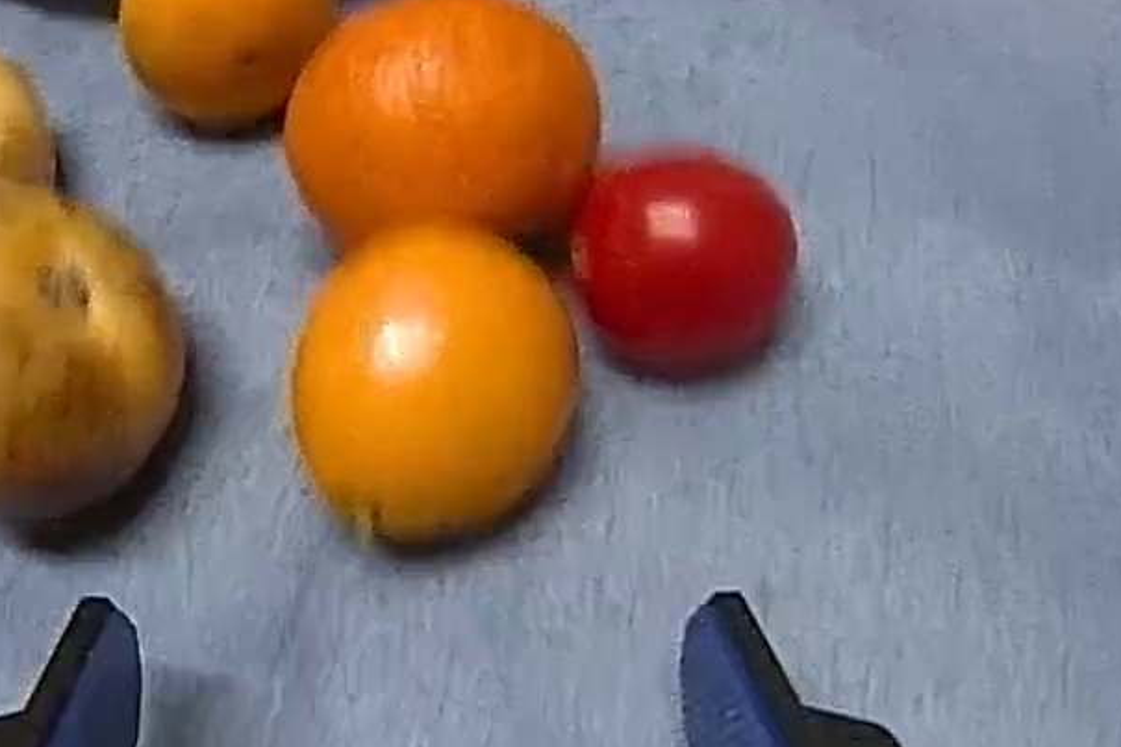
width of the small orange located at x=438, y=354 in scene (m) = 0.03
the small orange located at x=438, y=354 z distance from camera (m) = 0.13
